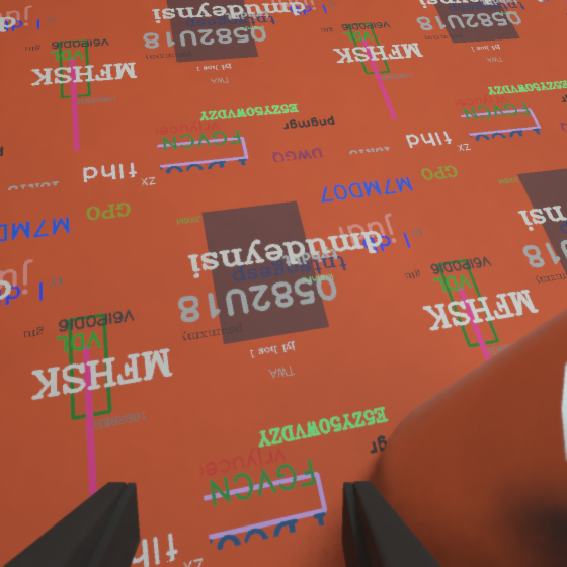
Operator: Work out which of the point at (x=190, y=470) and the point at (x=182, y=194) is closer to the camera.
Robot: the point at (x=190, y=470)
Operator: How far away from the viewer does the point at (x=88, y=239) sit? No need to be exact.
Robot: 21cm
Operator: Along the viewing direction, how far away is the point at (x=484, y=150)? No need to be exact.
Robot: 25cm
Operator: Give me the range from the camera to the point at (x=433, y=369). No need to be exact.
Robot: 20cm
